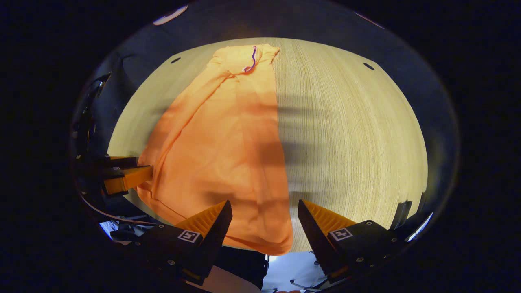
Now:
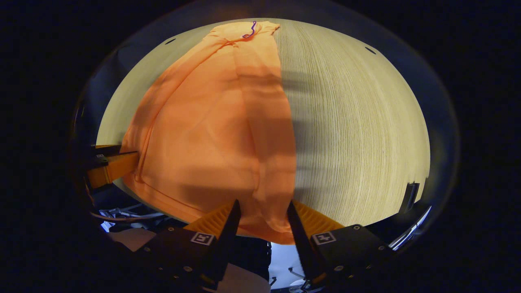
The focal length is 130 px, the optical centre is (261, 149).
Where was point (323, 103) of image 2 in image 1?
[317, 139]
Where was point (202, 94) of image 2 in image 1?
[209, 130]
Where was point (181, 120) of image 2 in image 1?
[191, 153]
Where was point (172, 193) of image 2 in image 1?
[184, 215]
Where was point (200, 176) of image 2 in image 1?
[209, 203]
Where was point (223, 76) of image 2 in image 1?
[227, 114]
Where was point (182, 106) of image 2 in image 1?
[192, 140]
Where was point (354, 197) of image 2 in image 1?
hidden
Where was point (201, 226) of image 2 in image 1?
on the gripper
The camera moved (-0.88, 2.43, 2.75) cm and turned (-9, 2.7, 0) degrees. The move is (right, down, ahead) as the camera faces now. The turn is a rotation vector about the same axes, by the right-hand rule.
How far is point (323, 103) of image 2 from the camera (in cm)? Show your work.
Match in image 1: (317, 139)
Lens distortion: too large to triangulate
Estimated depth ≈ 14.9 cm
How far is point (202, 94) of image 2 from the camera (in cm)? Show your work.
Match in image 1: (209, 130)
Lens distortion: too large to triangulate
Estimated depth ≈ 15.3 cm
